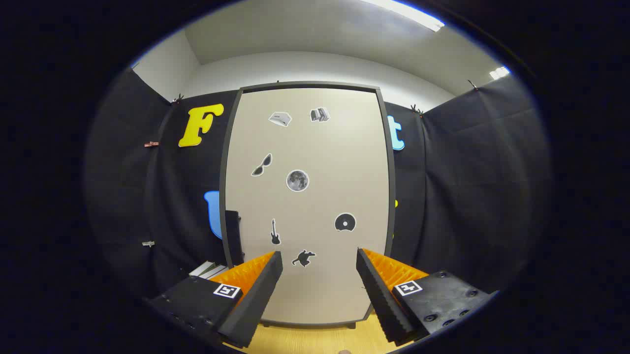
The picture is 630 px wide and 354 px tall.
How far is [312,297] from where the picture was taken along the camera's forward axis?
0.256m

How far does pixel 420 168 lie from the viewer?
0.932 metres

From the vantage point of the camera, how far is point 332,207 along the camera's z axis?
0.275 metres

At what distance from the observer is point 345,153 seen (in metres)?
0.287

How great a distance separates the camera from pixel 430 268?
0.680 metres

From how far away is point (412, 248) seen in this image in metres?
0.830

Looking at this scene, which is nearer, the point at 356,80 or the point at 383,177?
the point at 383,177

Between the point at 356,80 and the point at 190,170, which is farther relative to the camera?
the point at 356,80

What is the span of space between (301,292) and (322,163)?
0.992ft

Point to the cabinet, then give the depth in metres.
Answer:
(307,196), 0.276 metres

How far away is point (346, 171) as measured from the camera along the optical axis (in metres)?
0.283

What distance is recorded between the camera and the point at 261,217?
0.884ft

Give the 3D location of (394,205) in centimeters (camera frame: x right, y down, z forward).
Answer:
(14.1, 4.7, 27.6)

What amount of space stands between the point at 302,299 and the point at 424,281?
30.4 centimetres

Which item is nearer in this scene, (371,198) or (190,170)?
(371,198)

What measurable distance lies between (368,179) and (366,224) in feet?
0.312

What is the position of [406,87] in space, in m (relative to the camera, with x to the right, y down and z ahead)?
(0.837, -1.060, 1.106)

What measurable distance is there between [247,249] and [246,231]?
0.131 feet

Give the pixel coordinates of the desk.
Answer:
[315,339]
